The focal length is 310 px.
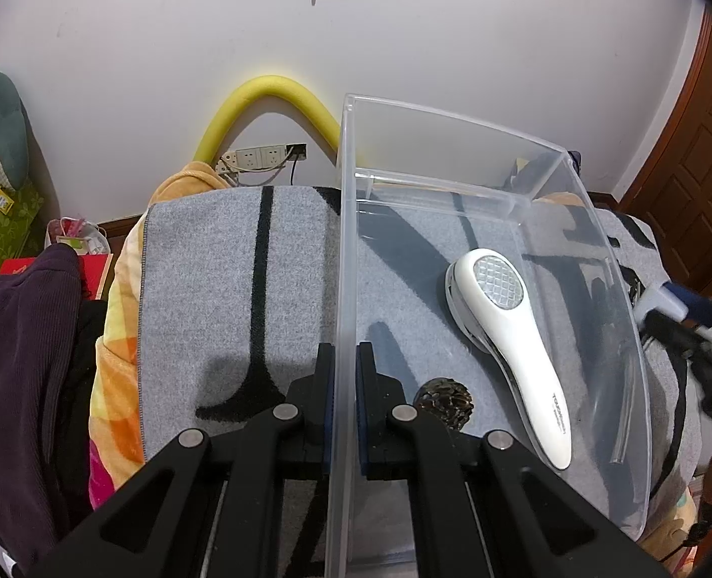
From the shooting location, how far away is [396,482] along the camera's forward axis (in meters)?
0.13

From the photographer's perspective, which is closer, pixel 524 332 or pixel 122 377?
pixel 524 332

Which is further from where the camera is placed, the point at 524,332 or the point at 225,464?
the point at 524,332

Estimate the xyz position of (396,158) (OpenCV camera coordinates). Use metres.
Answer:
(0.026, -0.084, 0.185)

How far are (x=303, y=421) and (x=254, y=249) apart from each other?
121mm

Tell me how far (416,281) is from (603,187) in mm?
2170

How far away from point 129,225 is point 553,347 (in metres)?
1.41

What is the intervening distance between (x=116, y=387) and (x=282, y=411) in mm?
246

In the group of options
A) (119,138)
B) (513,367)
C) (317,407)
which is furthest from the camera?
(119,138)

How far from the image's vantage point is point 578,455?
14.7 cm

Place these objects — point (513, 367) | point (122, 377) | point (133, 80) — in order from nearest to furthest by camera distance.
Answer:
point (513, 367) < point (122, 377) < point (133, 80)

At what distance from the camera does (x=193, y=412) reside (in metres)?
0.13

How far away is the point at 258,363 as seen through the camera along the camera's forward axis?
14.8 centimetres

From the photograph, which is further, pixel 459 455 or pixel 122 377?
pixel 122 377

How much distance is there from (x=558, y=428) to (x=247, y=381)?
0.555 feet

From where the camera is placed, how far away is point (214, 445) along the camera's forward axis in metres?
0.07

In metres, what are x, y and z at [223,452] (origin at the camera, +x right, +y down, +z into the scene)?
(-0.034, 0.043, 0.066)

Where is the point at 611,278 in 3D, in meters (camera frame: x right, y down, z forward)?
(0.151, -0.004, 0.136)

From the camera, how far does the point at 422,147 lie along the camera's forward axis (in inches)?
6.92

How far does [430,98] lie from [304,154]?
19.03 inches

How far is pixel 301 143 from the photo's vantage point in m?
0.95

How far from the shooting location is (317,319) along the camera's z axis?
0.546ft

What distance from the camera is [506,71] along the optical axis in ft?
2.64
